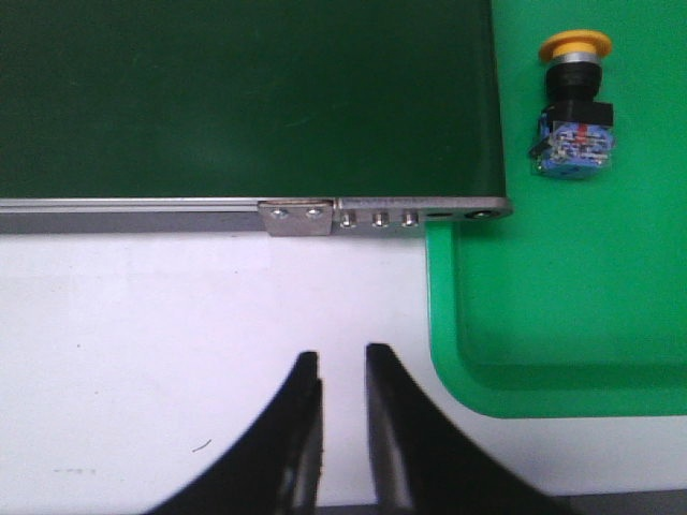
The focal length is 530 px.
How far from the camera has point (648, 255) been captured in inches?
12.01

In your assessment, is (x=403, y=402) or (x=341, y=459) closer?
(x=403, y=402)

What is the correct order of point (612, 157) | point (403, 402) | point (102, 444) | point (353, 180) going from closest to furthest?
point (403, 402) → point (353, 180) → point (102, 444) → point (612, 157)

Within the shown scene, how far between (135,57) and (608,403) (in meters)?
0.275

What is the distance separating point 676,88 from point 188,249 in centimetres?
30.7

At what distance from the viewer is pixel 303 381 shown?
96 mm

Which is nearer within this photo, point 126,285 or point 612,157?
point 126,285

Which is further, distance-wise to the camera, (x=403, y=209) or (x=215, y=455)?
(x=215, y=455)

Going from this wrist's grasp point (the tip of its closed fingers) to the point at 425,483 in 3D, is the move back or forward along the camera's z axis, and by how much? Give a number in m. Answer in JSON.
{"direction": "back", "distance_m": 0.050}

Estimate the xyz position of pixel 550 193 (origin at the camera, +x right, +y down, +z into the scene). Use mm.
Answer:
(122, -30, 308)

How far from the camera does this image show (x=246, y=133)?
0.765 ft

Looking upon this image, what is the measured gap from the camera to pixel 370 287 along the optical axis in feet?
0.960

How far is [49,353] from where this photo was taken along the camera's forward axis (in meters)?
0.277

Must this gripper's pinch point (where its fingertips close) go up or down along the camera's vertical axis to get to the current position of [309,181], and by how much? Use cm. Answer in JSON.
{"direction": "up", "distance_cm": 6.0}

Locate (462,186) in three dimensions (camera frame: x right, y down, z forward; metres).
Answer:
(0.054, -0.026, 0.235)

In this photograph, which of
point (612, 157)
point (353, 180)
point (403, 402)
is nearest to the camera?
point (403, 402)

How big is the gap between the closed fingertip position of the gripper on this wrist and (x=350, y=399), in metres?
0.173

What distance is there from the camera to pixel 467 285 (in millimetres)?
295

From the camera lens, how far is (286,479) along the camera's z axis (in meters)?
0.068

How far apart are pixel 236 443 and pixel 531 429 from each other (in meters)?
0.246

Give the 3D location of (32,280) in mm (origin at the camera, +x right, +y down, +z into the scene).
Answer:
(-163, 19, 284)

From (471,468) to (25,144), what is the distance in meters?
0.228

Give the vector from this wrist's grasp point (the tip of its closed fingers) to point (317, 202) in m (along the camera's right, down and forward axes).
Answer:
(-0.013, -0.051, 0.115)

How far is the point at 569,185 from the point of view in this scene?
12.18 inches

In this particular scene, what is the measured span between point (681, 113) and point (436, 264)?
0.621 feet

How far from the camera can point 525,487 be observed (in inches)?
2.57

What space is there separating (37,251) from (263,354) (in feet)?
0.438
